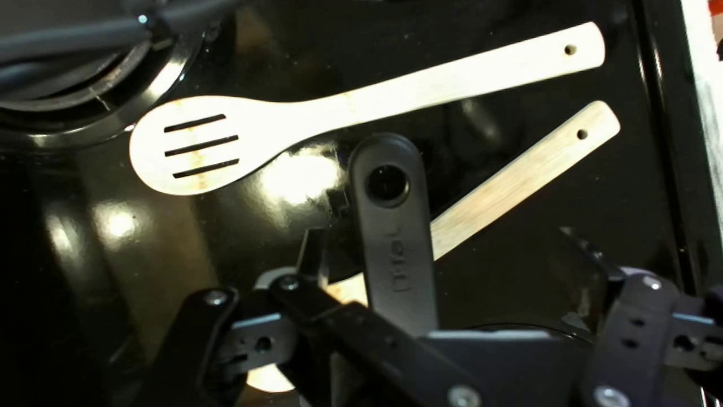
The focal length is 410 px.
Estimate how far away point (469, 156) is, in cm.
27.0
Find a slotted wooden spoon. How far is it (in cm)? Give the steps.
Pixel: (207, 137)
Opposite edges: (130, 157), (545, 79)
Apparent span = sqrt((545 - 130)**2 + (157 - 79)**2) = 422 px
Real span ~ 26.8 cm
Depth = focal length * real span / apparent span = 410 * 26.8 / 422 = 26.0 cm
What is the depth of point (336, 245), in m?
0.28
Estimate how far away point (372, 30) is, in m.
0.26
